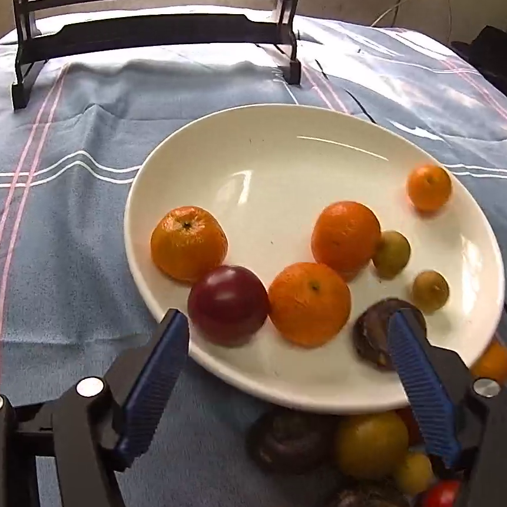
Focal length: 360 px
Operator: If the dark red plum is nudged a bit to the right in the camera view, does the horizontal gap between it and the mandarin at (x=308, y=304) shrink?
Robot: yes
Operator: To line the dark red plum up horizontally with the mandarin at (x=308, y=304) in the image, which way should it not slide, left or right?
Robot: left
